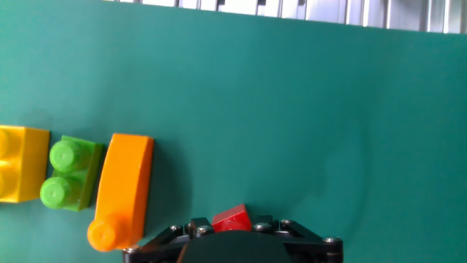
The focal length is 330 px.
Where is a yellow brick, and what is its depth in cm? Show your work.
Location: (23, 141)
Edge pixels: (24, 127), (24, 200)
Size in pixels = 200 - 127 = 73 px
Physical size ≈ 6.2 cm
Distance from the camera = focal length · physical size / size in pixels = 330 · 6.2 / 73 = 28.0 cm
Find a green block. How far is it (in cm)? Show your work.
Location: (75, 153)
Edge pixels: (62, 208), (79, 139)
Size in pixels = √((79 - 62)² + (208 - 139)²) = 71 px
Physical size ≈ 5.9 cm
Distance from the camera = focal length · physical size / size in pixels = 330 · 5.9 / 71 = 27.4 cm
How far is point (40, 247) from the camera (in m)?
0.308
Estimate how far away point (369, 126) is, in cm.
31.5
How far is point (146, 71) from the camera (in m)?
0.317
